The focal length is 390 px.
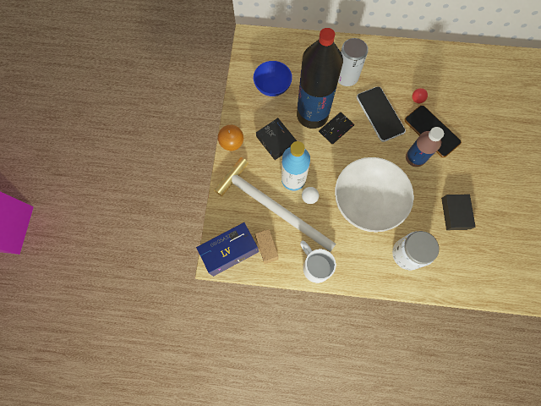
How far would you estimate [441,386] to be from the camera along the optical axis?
170.0 cm

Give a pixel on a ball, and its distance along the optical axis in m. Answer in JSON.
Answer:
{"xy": [419, 96], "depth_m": 1.028}

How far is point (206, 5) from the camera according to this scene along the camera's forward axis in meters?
2.30

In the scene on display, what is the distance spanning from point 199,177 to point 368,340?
1.13 meters

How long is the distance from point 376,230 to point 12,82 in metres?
2.23

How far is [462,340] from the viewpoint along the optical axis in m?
1.75

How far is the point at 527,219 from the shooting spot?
96.6 centimetres

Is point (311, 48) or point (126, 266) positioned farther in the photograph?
point (126, 266)

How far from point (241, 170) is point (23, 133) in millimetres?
1675

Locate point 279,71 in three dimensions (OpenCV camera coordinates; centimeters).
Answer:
(2.5, -36.4, 107.6)

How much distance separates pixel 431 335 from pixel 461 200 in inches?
41.10

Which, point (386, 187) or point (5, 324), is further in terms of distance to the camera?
point (5, 324)

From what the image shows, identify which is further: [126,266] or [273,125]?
[126,266]

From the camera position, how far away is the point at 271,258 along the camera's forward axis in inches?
35.34

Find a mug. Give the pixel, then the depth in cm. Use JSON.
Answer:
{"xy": [318, 264], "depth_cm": 93.7}

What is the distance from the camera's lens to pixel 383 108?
1.05m

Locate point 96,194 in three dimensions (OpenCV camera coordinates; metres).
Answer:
(-0.882, -0.045, 1.971)

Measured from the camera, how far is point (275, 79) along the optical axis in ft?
3.56

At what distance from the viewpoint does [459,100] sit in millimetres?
1063

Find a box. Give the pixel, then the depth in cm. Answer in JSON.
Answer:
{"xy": [227, 249], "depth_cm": 88.3}
